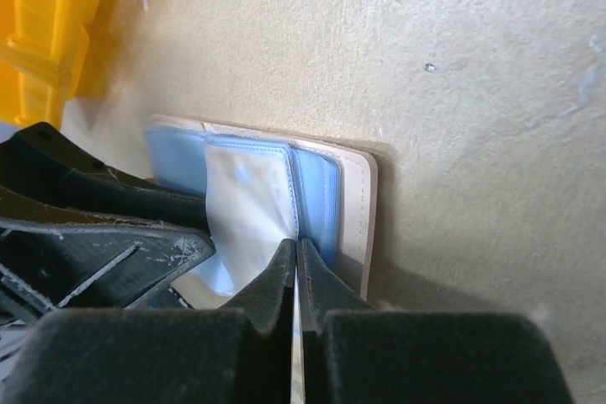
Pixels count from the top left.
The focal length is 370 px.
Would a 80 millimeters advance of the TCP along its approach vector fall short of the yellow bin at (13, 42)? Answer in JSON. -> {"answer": true}
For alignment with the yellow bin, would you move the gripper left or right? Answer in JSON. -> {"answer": "left"}
